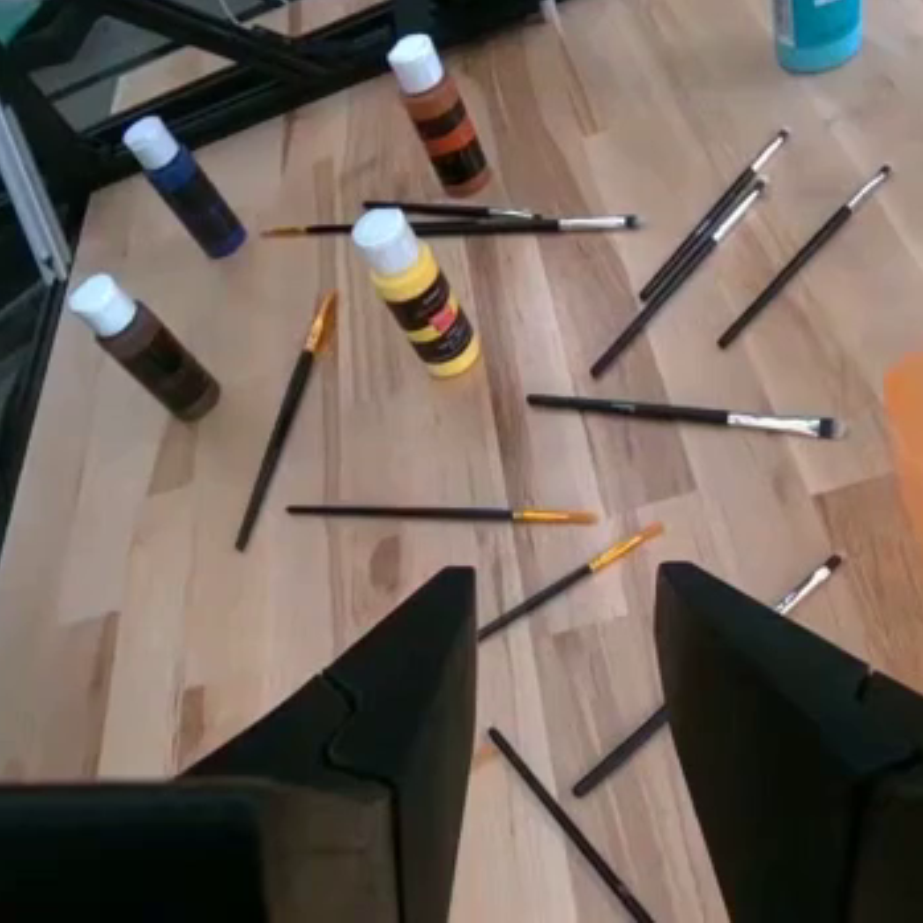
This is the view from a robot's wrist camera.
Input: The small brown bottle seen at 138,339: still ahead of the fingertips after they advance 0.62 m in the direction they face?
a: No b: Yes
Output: a
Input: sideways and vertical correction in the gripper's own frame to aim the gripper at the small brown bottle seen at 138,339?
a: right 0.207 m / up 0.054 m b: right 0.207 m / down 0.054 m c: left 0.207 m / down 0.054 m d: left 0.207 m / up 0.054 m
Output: c
